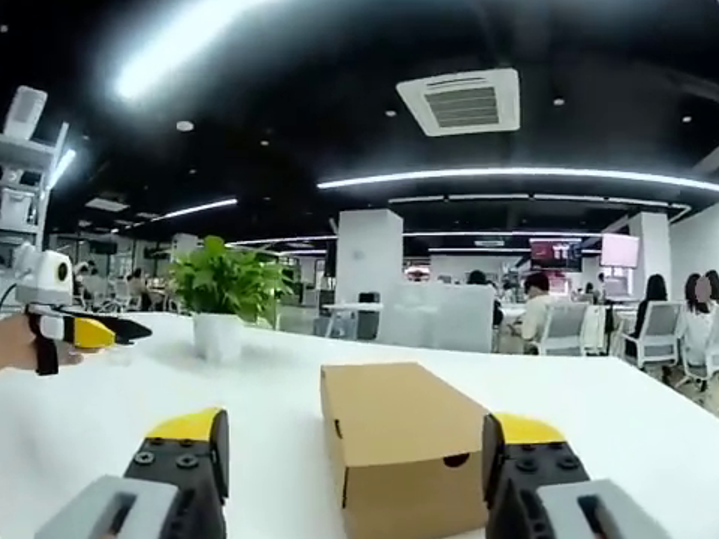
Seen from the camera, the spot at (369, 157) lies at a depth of 12.0 feet.
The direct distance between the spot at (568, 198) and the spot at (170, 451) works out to 18.3 feet.
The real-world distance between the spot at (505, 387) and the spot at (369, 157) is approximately 11.3 feet.
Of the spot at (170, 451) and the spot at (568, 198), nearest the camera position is the spot at (170, 451).
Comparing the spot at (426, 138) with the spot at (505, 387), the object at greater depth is the spot at (426, 138).
